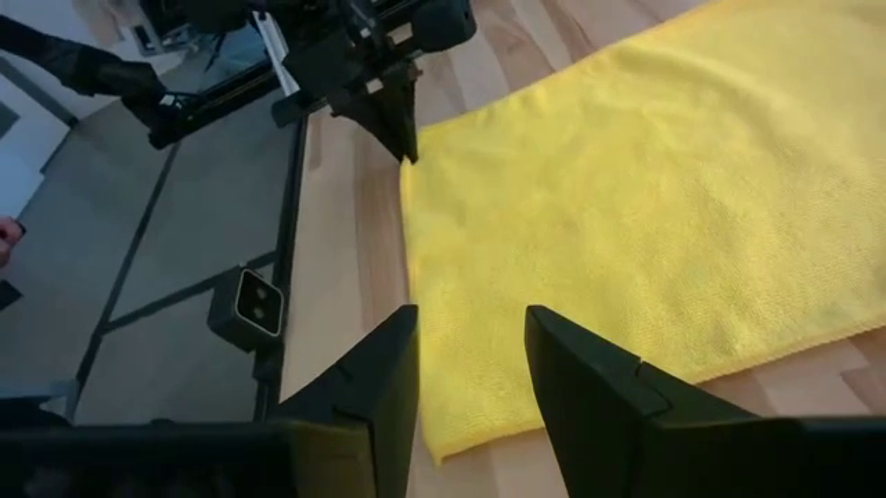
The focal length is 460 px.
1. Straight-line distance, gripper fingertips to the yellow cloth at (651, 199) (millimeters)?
~227 mm
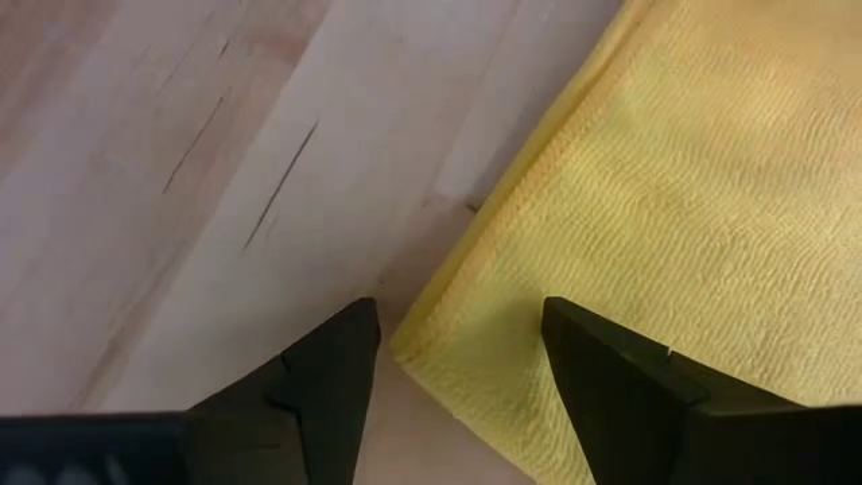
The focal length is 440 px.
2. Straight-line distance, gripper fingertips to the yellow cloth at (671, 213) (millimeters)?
~62 mm
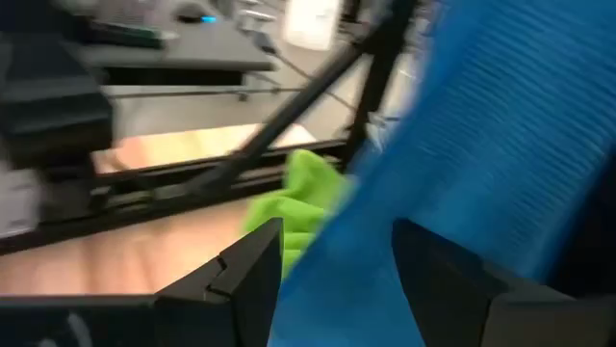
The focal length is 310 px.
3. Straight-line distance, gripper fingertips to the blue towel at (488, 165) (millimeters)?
~51 mm
